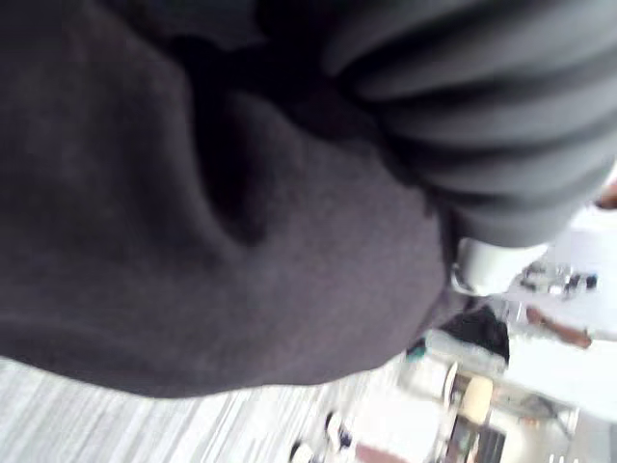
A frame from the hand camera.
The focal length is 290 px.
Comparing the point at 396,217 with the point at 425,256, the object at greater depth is the point at 425,256.
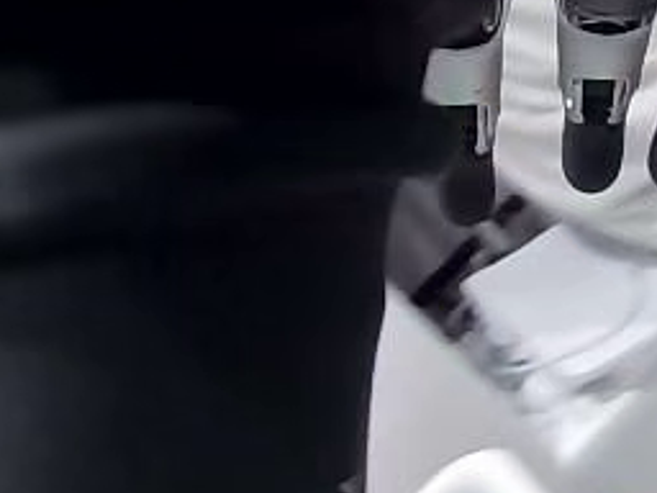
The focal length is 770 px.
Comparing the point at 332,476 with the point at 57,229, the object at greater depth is the point at 332,476.
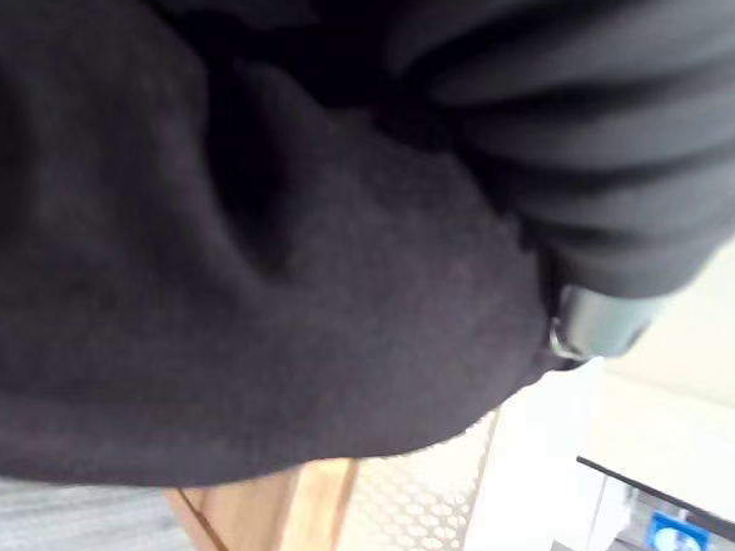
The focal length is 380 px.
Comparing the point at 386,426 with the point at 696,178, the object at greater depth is the point at 386,426.
